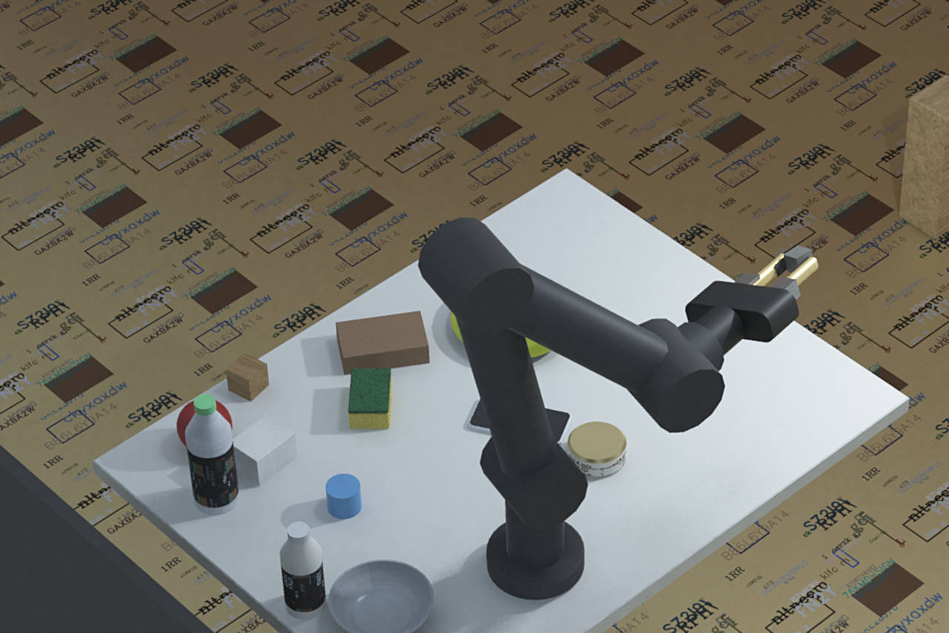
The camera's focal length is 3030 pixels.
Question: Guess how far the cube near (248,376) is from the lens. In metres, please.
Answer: ~4.44 m.

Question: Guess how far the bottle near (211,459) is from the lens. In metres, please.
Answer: ~4.22 m.

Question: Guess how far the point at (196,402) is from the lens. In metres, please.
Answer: ~4.19 m.

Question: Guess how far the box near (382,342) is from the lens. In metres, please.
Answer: ~4.49 m.

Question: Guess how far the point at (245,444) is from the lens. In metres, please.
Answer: ~4.33 m.

